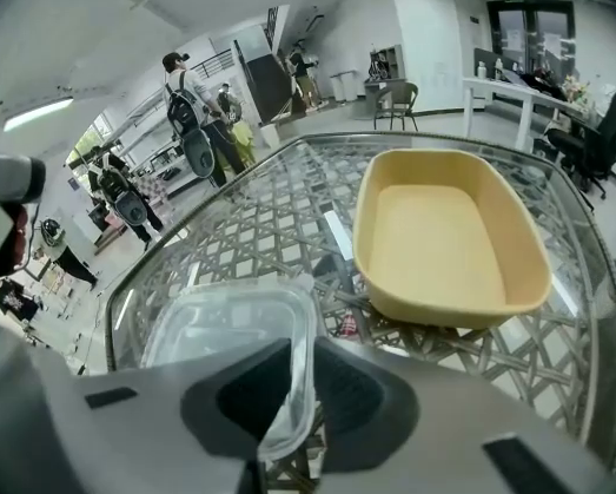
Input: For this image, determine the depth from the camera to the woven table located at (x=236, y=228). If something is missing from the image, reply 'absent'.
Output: 0.25 m.
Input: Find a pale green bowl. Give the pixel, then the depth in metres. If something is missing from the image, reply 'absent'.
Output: absent
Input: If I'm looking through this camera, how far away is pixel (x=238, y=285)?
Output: 0.13 m.
